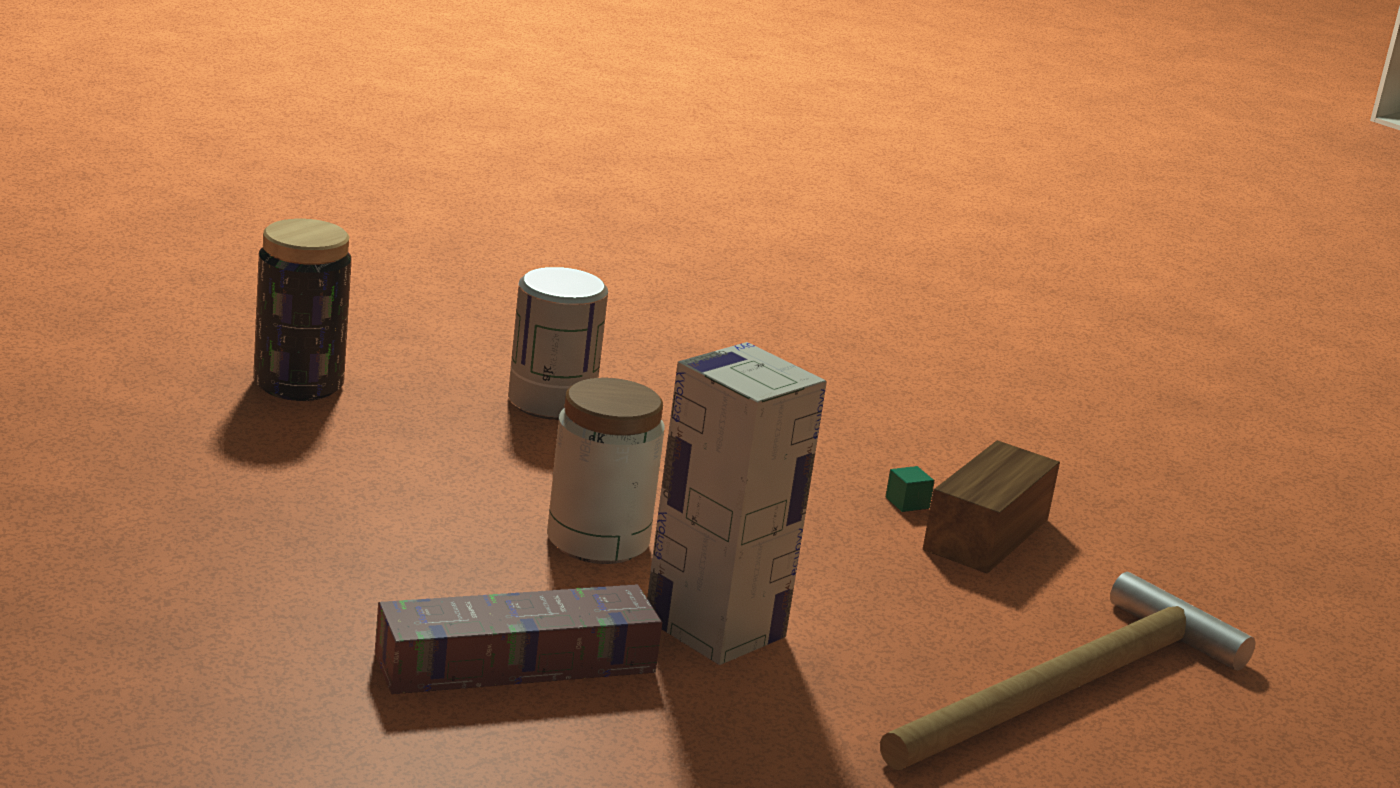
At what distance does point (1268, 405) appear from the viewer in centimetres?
202.6

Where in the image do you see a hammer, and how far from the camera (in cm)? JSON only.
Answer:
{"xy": [1073, 670], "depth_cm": 148.5}

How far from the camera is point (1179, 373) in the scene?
6.799 ft

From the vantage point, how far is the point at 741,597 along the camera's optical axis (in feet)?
4.80

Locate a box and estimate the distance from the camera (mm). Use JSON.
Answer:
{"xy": [516, 638], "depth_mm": 1407}

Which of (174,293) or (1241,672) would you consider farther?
(174,293)

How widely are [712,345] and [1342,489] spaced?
22.43 inches

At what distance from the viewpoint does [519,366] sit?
5.888 ft

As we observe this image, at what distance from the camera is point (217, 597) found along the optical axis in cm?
147.7

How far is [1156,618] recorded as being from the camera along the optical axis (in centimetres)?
156.1

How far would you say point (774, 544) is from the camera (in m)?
1.47

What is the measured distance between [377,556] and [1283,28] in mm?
2389

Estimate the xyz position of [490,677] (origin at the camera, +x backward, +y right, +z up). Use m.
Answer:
(-1.413, -0.136, -0.184)

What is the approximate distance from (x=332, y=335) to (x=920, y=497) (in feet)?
1.61

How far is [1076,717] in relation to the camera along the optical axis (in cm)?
147.1

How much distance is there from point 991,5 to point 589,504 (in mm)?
2040

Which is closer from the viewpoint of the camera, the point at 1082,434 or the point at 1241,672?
the point at 1241,672

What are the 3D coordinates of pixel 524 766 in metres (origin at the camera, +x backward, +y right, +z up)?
(-1.338, -0.108, -0.229)
